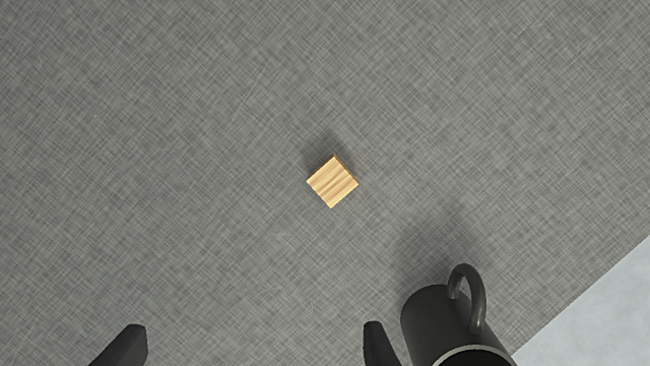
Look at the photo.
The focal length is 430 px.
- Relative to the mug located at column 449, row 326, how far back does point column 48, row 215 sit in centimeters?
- 6.7 cm
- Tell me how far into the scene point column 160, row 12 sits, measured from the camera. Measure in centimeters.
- 34.5 cm
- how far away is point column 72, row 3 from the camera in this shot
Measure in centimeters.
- 34.5 cm
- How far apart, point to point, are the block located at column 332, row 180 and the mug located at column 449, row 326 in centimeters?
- 13.6 cm
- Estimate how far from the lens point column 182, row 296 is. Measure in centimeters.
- 38.4 cm
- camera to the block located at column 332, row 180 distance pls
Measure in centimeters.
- 33.5 cm
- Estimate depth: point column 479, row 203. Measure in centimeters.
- 36.6 cm
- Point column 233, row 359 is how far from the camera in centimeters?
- 39.4 cm
